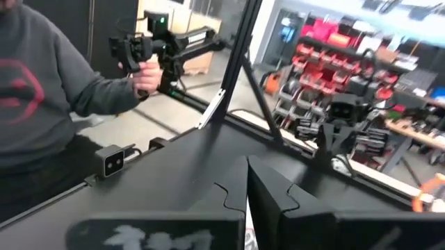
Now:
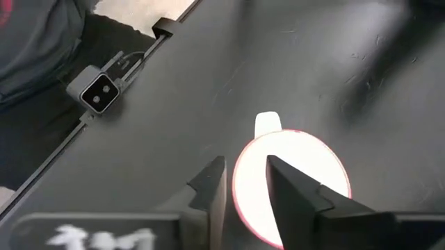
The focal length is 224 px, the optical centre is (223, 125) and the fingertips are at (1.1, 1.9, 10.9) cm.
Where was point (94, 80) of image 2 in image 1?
[116, 152]
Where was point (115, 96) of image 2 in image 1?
[119, 169]
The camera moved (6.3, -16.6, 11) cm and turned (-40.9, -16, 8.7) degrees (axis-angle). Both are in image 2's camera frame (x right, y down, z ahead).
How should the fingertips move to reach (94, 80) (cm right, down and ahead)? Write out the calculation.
Same point in image 1: (116, 152)
Lens distortion: small
With the camera's turn undone = (116, 152) rotated by (40.9, 16, -8.7) degrees = (169, -7)
Shift in y = -7 − 80 = -87 px
Pixels from centre = -7 − 125 = -132 px
Depth = (focal length × move down − pixels from centre × move ahead) / shift = (224 × (-16.6) − (-132) × 11) / (-87) = (-3718.4 − (-1452)) / (-87) = -2266.4 / (-87) = 26.1 cm
Right of the camera ≈ -15.3 cm
Down from the camera ≈ -5.2 cm
From the fingertips = (right, down, depth) − fingertips = (-15.3, -5.2, 26.1) − (1.1, 1.9, 10.9) = (-16.4, -7.1, 15.2) cm
Would closing now pinch that exact spot? no
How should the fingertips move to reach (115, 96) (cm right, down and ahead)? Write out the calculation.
Same point in image 1: (119, 169)
Lens distortion: small
With the camera's turn undone = (119, 169) rotated by (40.9, 16, -8.7) degrees = (178, 12)
Shift in y = 12 − 96 = -84 px
Pixels from centre = 12 − 125 = -113 px
Depth = (focal length × move down − pixels from centre × move ahead) / shift = (224 × (-16.6) − (-113) × 11) / (-84) = (-3718.4 − (-1243)) / (-84) = -2475.4 / (-84) = 29.5 cm
Right of the camera ≈ -14.4 cm
Down from the camera ≈ -3.7 cm
From the fingertips = (right, down, depth) − fingertips = (-14.4, -3.7, 29.5) − (1.1, 1.9, 10.9) = (-15.5, -5.6, 18.6) cm
Would closing now pinch that exact spot? no
